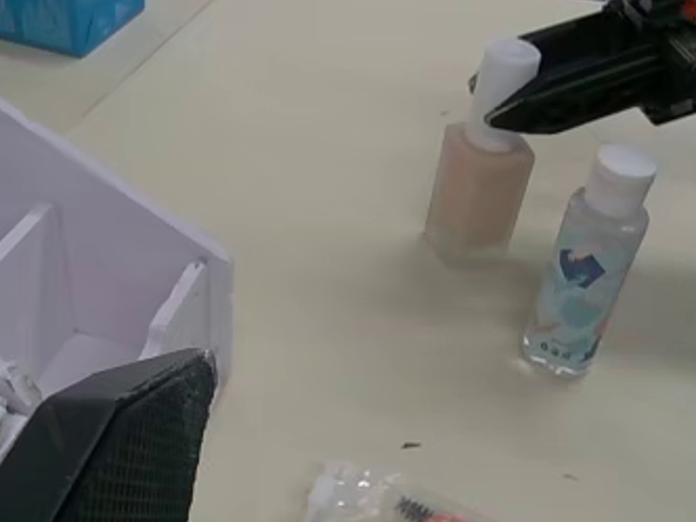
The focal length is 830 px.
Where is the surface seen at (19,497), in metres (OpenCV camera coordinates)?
(-0.026, 0.019, 0.066)

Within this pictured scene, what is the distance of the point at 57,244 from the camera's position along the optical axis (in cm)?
28.1

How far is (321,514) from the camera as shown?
0.286 m

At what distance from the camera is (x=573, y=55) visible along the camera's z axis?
34.6 cm

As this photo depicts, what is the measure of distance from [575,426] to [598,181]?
10.1 cm

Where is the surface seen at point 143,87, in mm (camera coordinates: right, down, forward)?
(-121, -104, 509)

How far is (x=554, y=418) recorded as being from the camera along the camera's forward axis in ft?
1.078

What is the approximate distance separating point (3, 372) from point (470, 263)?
27.2 cm

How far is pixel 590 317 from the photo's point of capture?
0.327m

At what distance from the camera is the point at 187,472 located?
0.091 meters

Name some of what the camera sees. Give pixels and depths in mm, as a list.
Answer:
- bottle (476, 166): 370 mm

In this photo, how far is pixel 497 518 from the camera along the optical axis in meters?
0.288

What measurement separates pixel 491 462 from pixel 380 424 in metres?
0.045

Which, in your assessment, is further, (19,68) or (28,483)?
(19,68)

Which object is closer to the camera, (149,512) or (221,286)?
(149,512)

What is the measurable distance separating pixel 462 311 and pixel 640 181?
11.3 cm

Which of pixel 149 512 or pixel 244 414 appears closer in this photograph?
pixel 149 512

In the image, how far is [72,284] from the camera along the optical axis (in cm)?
29.2
